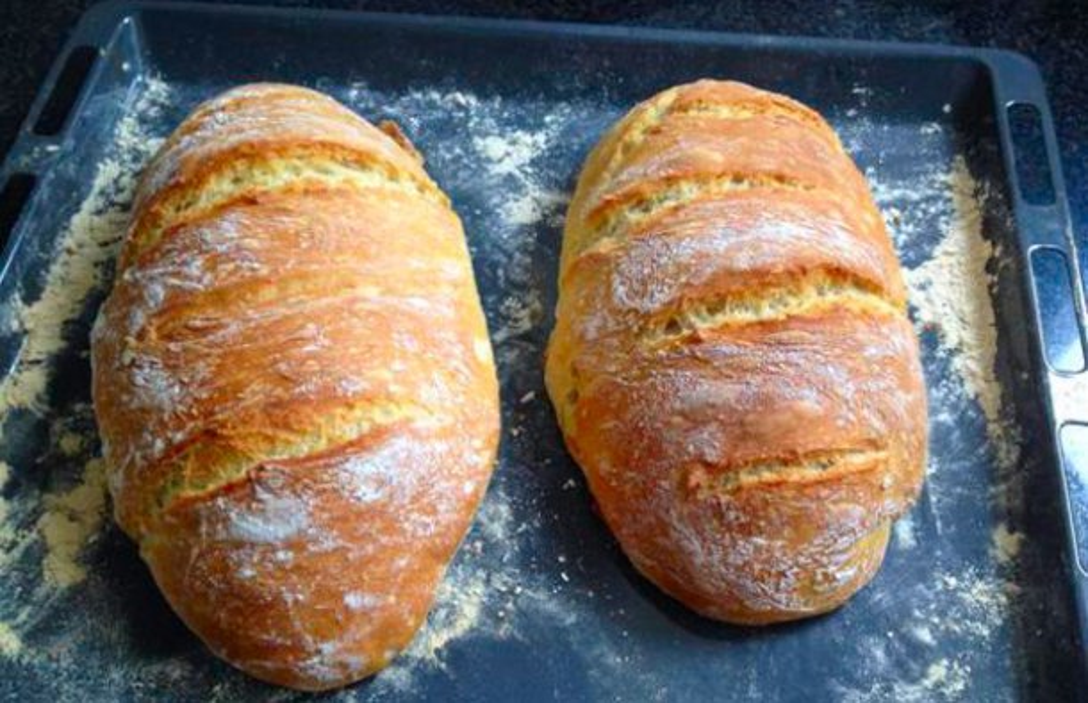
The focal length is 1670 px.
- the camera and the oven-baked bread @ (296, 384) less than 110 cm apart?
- Yes
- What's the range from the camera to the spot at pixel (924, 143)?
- ~86.7 cm
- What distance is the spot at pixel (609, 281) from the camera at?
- ~74.5 cm
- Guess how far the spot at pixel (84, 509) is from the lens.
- ~72.6 cm
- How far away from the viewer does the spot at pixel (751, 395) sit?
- ~69.7 cm
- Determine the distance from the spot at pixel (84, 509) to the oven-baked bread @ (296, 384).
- ~12.2 cm
